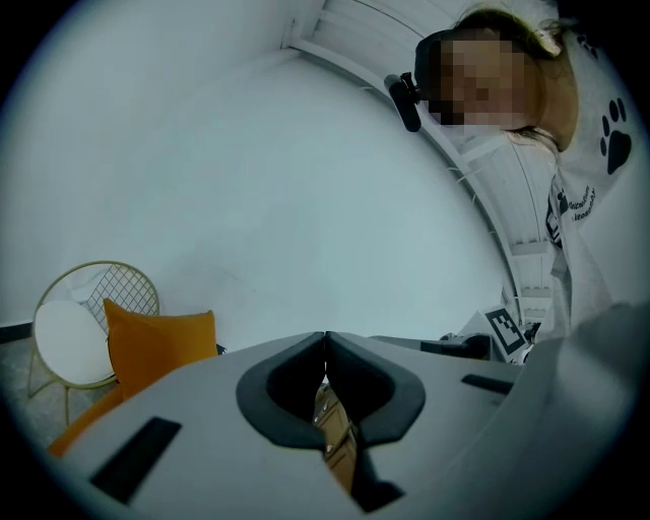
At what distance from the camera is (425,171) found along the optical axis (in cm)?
110.4

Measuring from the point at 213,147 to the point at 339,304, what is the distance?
1.007 meters

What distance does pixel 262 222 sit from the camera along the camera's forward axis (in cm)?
64.6

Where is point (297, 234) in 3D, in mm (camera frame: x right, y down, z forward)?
(-128, -115, 699)

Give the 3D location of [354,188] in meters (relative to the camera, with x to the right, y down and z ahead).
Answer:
(0.175, -0.408, 0.833)

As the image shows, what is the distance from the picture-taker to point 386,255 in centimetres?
86.4

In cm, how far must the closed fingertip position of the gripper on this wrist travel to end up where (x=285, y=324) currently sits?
60.9

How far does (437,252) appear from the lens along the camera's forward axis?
1.040 metres

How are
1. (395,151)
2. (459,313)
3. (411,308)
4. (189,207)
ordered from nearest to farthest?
(189,207) < (411,308) < (395,151) < (459,313)

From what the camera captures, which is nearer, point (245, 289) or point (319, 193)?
point (245, 289)

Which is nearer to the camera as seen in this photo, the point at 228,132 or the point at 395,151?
the point at 228,132

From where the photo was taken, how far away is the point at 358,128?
897mm

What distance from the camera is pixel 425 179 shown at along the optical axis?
108.8cm

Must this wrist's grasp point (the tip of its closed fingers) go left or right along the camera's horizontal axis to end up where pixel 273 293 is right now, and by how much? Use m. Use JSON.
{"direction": "left", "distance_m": 0.228}

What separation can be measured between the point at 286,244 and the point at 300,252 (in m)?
0.070

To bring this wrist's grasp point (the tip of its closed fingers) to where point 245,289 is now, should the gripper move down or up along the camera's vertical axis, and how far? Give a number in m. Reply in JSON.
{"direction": "down", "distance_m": 0.077}

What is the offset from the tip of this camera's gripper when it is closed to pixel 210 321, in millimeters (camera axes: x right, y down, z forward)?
(-441, 185, 373)

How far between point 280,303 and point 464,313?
1.673m

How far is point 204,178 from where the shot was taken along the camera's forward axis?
55.0cm

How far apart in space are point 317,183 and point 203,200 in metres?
0.552

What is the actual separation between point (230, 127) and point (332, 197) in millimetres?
688

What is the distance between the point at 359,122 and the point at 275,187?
34.18 inches

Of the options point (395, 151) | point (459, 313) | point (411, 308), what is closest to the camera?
point (411, 308)

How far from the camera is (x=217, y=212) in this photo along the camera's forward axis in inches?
22.65

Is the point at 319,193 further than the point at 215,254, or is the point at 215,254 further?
the point at 319,193

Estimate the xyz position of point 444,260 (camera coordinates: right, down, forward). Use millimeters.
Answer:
(973, 13, 1067)

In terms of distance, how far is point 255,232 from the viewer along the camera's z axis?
63.2 cm
